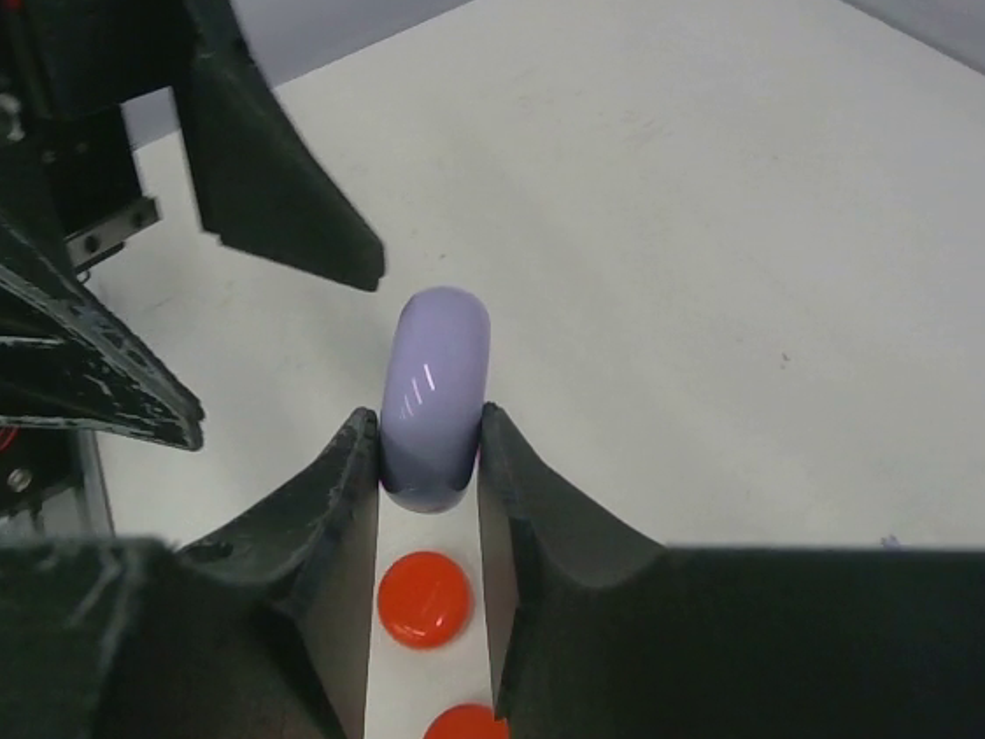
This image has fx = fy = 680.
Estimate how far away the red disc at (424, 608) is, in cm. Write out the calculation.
Physical size ≈ 4.7 cm
Opposite edges: (424, 552), (424, 648)
Size in the image = 648 − 552 = 96 px
Depth = focal length × physical size ÷ size in the image = 680 × 4.7 ÷ 96 = 33.3 cm
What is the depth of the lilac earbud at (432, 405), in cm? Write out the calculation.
Physical size ≈ 4.6 cm
Opposite edges: (416, 511), (451, 287)
Size in the image = √((451 − 416)² + (511 − 287)²) = 227 px
Depth = focal length × physical size ÷ size in the image = 680 × 4.6 ÷ 227 = 13.8 cm
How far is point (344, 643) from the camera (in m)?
0.086
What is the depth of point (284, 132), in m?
0.209
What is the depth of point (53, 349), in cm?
15.2
